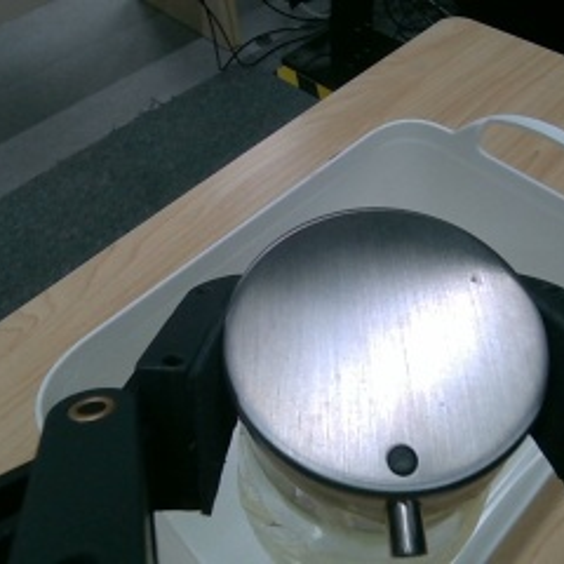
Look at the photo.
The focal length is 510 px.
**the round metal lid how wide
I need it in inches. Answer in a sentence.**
To grasp the round metal lid, the gripper must open about 1.9 inches.

